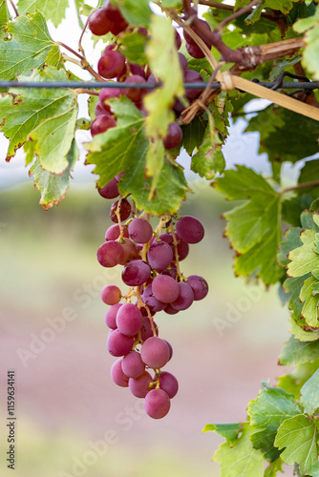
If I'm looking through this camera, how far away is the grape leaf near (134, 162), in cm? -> around 50.3 centimetres
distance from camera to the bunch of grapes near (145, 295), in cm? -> around 59.5 centimetres
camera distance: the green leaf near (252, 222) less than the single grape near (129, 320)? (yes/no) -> no
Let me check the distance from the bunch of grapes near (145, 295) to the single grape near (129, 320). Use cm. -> around 3.1 centimetres
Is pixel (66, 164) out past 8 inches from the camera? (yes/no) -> yes
